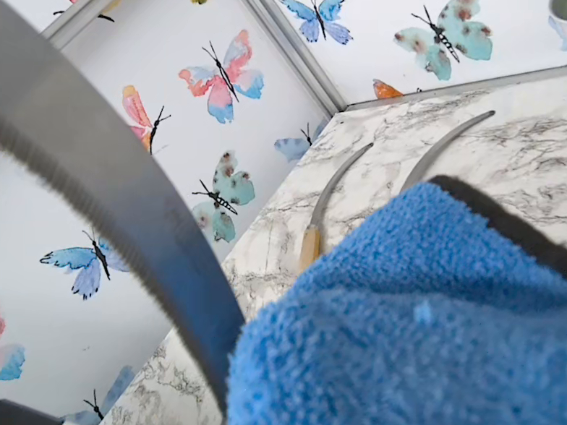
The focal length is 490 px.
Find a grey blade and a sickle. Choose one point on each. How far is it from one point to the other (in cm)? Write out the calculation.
Grey blade: at (437, 148), depth ≈ 57.0 cm
Sickle: at (312, 235), depth ≈ 60.2 cm
Gap in the image plane ≈ 17.4 cm
Depth gap = 60.2 − 57.0 = 3.2 cm
Distance = √(gap in the image plane² + depth gap²) = √(17.4² + 3.2²) = 17.7 cm
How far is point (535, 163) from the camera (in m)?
0.46
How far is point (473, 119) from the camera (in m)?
0.56
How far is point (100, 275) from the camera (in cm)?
73.3
